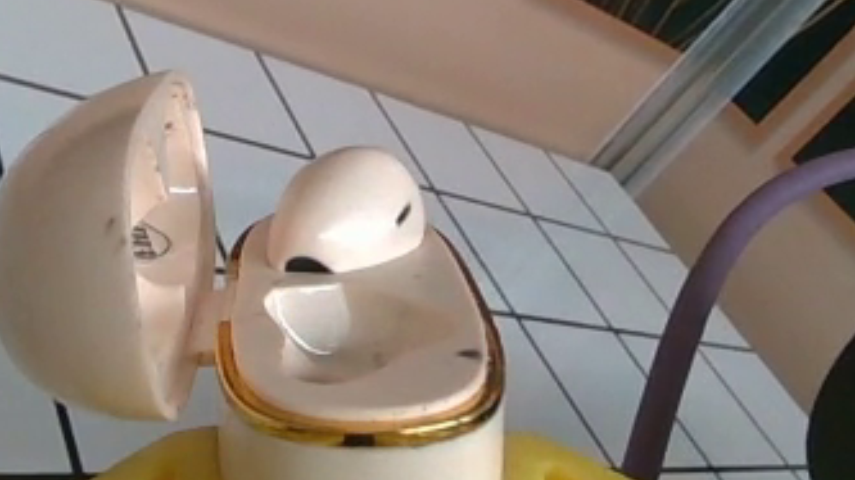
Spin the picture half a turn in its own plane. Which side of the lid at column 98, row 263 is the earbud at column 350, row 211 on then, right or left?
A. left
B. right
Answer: A
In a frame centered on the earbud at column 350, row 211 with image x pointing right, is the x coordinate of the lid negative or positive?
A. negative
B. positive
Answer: A
